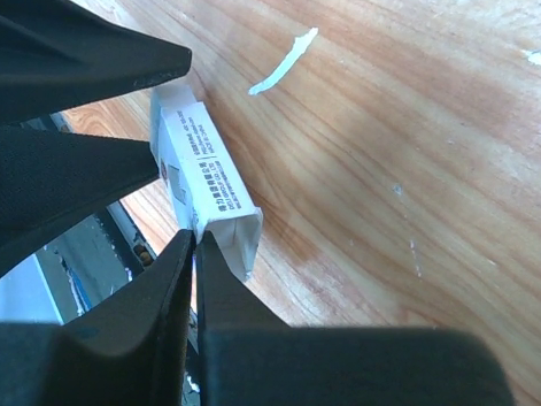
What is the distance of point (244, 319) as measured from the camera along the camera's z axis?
0.08m

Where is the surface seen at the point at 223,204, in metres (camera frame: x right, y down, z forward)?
(-0.014, 0.000, 0.139)

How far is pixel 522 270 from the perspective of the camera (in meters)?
0.10

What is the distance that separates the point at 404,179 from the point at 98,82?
87 mm

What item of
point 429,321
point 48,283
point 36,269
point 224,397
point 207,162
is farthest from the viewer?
point 36,269

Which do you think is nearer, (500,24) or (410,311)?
(500,24)

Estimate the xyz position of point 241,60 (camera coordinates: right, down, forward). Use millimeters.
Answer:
(-10, -46, 158)

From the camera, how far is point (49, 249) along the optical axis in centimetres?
36.6

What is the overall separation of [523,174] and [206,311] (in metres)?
0.06

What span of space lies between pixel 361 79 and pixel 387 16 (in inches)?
0.62

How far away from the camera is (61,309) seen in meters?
0.36

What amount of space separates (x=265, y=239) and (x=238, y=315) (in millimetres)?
78

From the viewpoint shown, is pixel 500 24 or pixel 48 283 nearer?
pixel 500 24

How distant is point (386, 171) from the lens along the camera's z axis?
12.1cm

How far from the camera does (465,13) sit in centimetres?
10.1

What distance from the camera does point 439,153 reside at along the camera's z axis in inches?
4.32

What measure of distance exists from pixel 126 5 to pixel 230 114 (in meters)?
0.10

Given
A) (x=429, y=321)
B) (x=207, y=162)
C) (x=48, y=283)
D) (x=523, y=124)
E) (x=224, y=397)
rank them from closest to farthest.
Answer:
(x=224, y=397) → (x=523, y=124) → (x=429, y=321) → (x=207, y=162) → (x=48, y=283)

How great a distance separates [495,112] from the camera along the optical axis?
0.10m

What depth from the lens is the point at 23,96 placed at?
0.395 feet

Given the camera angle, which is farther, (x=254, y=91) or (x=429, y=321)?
(x=254, y=91)

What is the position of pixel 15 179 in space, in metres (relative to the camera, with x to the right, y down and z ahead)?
(-0.091, -0.008, 0.166)

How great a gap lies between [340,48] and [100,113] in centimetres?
17.5
